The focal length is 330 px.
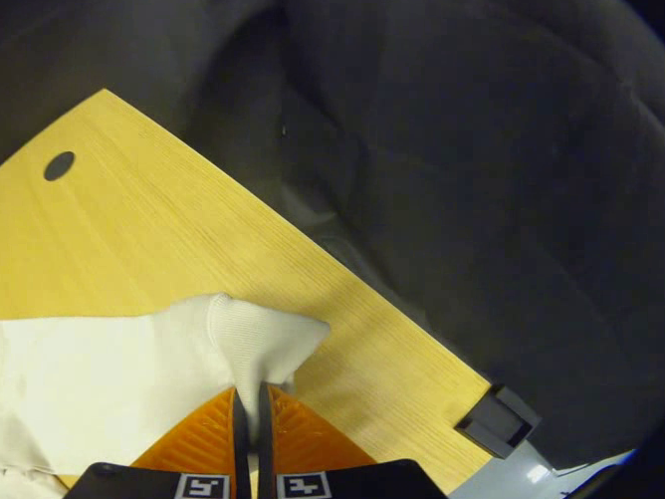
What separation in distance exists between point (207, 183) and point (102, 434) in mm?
279

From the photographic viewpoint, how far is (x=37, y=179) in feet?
0.908

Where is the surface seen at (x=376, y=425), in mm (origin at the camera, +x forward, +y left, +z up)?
(198, -41, -142)

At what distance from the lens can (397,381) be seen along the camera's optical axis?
8.44 inches

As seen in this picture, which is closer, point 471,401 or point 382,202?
point 471,401

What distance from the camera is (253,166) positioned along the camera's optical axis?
79.5 centimetres

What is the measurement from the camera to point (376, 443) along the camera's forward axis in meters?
0.192

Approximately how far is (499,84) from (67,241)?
0.559 meters

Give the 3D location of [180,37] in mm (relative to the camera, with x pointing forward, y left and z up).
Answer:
(368, 219, 399)

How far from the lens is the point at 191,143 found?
0.572m

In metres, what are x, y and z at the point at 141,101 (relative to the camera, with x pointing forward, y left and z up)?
(0.424, 0.314, 0.299)

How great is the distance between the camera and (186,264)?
0.244 m

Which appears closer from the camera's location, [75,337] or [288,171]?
[75,337]

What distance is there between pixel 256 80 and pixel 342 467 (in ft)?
2.221

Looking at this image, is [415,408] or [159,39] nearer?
[415,408]

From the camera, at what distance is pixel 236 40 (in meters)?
0.436

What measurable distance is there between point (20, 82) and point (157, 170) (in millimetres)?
312

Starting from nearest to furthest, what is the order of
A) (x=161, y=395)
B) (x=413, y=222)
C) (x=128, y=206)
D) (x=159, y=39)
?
(x=161, y=395), (x=128, y=206), (x=159, y=39), (x=413, y=222)

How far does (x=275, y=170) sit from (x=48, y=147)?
63.0 cm

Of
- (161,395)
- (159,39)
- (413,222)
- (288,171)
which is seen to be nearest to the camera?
(161,395)

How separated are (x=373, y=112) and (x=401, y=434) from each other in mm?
509

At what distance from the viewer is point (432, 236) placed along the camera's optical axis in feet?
2.084

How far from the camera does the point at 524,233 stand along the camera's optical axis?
463mm
